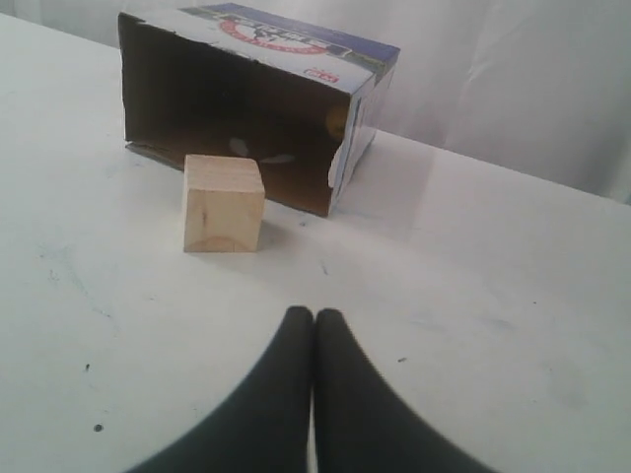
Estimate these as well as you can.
Prompt: Reading the photo row by row from the top, which of the cube @ <223, 203> or the yellow tennis ball would you reach first?
Response: The yellow tennis ball.

Prompt: If a divider is placed between the cube @ <223, 203> and the yellow tennis ball, on which side of it in the image does the cube @ <223, 203> end up, right or left?
Response: Left.

Prompt: If the cube @ <223, 203> got shoved away from the yellow tennis ball, would it move to the right from the camera's view?
Response: No.

